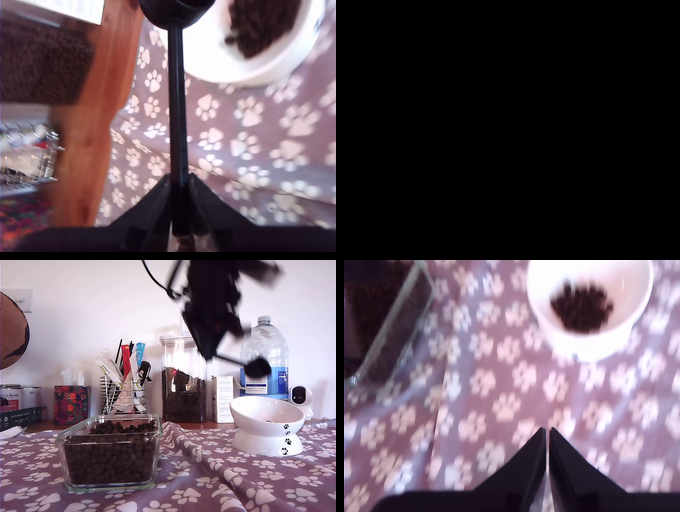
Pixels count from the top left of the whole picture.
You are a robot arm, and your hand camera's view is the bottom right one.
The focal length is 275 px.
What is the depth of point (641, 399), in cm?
31.5
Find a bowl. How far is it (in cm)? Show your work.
Position in the image: (630, 285)
Endpoints: (528, 296), (649, 296)
Apparent span = 649 - 528 = 121 px
Real span ≈ 12.5 cm
Depth = focal length * real span / apparent span = 275 * 12.5 / 121 = 28.4 cm
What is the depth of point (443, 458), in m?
0.302
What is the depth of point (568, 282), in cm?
32.4
